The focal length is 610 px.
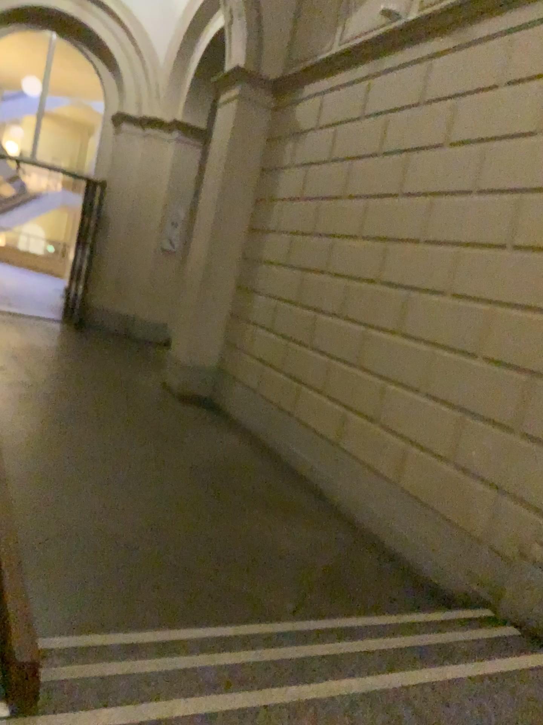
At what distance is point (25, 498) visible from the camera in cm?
306

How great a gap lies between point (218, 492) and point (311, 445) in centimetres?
84

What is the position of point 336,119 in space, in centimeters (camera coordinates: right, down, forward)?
(50, -177, 459)

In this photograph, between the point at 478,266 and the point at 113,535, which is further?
the point at 478,266

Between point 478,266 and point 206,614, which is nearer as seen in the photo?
point 206,614

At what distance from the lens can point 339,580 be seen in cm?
296

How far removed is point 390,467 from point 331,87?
299 cm

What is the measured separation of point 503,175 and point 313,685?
252 cm

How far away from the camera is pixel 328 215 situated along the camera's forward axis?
4.52 metres

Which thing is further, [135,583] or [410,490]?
[410,490]

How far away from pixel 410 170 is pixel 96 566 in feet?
9.27

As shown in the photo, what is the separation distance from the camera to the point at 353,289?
409 cm

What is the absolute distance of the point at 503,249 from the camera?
2.99m

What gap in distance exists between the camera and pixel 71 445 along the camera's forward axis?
157 inches

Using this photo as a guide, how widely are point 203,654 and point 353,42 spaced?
4248mm

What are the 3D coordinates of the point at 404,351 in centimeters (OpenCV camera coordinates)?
(78, -2, 355)

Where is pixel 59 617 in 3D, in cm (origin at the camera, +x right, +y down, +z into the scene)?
(-75, 93, 215)

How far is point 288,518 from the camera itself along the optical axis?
11.9ft

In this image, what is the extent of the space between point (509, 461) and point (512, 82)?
1.89 m

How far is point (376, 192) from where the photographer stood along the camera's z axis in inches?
158

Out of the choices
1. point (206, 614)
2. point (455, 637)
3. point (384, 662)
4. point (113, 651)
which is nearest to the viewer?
point (113, 651)

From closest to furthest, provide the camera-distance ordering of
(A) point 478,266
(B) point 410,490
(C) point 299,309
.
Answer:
(A) point 478,266 < (B) point 410,490 < (C) point 299,309

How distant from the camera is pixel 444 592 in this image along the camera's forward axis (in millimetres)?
2930
